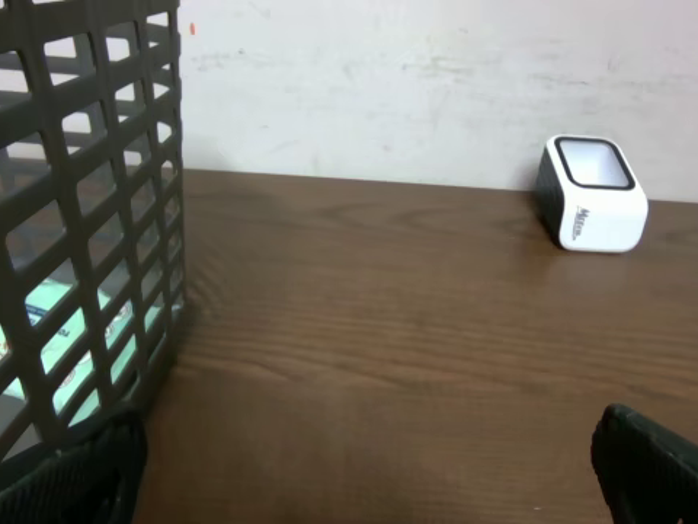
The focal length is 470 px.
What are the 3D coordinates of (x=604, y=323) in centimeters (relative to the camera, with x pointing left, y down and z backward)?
(-21.3, 5.2, -38.4)

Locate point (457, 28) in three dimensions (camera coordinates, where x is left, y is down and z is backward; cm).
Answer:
(-12.0, -25.7, -51.4)

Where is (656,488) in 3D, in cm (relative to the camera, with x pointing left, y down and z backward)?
(-5.1, 3.7, -7.5)

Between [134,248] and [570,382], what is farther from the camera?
[570,382]

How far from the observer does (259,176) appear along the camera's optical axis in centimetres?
60.2

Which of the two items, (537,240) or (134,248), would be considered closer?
(134,248)

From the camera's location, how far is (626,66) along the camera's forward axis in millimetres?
520

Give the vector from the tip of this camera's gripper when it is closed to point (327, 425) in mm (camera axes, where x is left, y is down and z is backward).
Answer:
(16, 67, -196)

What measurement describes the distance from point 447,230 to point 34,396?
417 millimetres

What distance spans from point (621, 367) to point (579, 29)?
375 mm

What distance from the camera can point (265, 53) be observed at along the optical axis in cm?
54.2

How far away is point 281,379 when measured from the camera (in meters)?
0.322

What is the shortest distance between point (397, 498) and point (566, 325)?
21.3 cm

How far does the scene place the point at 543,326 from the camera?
37.9 centimetres

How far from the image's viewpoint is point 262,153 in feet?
1.982

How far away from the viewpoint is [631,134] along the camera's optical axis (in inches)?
22.03

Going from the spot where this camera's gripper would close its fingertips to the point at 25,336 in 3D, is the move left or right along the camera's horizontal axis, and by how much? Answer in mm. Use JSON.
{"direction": "left", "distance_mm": 102}

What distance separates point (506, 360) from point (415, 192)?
28.9 centimetres

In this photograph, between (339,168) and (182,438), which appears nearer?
(182,438)

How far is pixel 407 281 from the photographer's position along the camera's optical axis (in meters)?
0.423

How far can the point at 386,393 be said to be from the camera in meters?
0.314

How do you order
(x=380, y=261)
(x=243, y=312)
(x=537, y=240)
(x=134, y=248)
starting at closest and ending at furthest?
(x=134, y=248), (x=243, y=312), (x=380, y=261), (x=537, y=240)

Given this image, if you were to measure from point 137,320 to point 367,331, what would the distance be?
6.87 inches

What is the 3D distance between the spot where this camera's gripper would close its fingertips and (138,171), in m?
0.172

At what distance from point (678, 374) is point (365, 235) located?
0.296 m

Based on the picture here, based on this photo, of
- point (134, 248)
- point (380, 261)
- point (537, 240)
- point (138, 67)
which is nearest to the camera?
point (138, 67)

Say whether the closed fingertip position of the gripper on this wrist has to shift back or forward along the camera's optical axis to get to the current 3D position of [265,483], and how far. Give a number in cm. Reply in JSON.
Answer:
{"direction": "forward", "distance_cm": 16.3}
